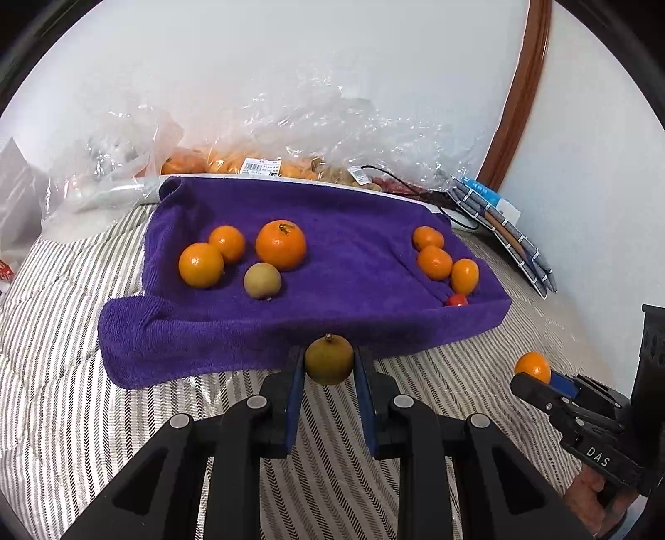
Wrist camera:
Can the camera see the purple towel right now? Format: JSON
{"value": true}
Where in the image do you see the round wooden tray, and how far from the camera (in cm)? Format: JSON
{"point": null, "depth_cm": null}
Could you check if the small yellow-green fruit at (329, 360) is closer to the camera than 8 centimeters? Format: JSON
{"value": false}
